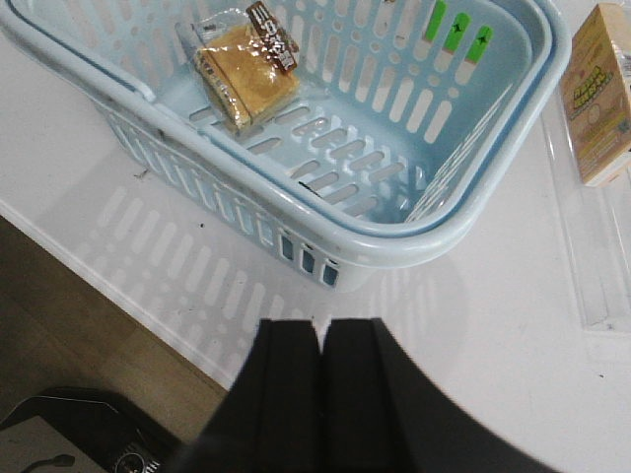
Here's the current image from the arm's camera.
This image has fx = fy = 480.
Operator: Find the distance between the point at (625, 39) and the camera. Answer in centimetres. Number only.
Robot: 44.5
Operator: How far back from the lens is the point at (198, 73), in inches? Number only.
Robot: 16.7
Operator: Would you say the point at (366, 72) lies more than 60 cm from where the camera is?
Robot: No.
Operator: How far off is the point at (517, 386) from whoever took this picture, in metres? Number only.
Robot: 0.394
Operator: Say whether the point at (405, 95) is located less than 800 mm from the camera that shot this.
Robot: Yes.
